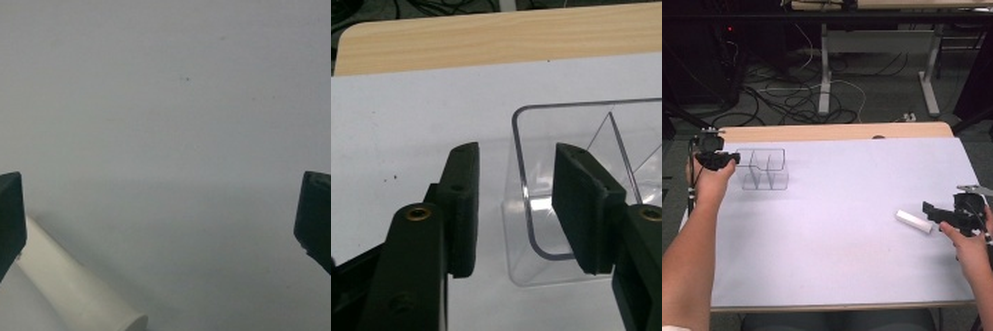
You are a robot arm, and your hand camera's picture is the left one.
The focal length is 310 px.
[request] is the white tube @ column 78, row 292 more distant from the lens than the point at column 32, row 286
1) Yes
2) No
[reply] 2
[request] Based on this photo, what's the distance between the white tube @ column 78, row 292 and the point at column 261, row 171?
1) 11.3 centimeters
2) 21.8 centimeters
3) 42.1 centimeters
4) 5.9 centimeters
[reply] 1
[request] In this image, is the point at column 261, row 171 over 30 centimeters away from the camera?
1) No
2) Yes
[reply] 1
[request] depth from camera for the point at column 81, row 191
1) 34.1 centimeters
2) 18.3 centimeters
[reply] 2
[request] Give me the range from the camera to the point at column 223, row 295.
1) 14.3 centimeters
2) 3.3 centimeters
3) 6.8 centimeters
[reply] 1
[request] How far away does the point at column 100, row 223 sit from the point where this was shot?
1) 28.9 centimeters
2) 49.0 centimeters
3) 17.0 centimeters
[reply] 3
